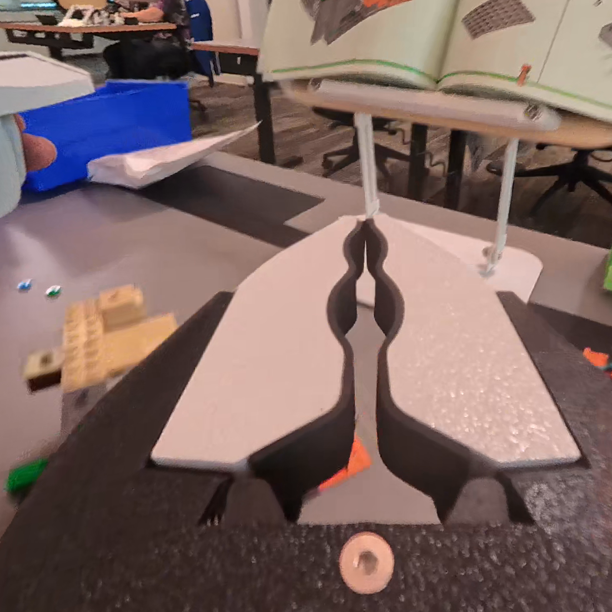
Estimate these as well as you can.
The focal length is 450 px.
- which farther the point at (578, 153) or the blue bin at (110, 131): The point at (578, 153).
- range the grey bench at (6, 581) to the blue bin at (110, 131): 71 cm.
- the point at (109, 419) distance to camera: 8 cm.
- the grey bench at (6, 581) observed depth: 6 cm.
